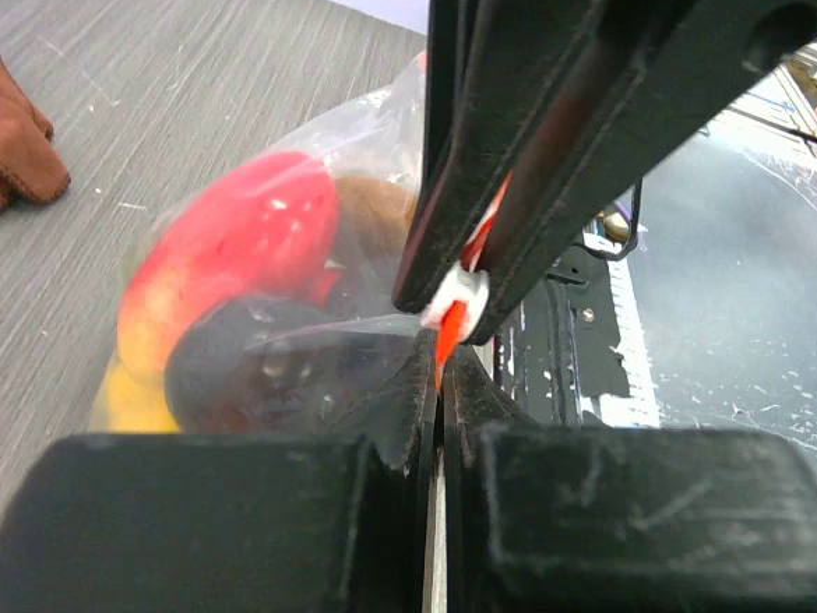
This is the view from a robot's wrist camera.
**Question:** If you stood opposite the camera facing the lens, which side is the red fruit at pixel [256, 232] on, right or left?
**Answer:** Right

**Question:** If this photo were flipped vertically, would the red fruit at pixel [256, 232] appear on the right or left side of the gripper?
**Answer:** Left

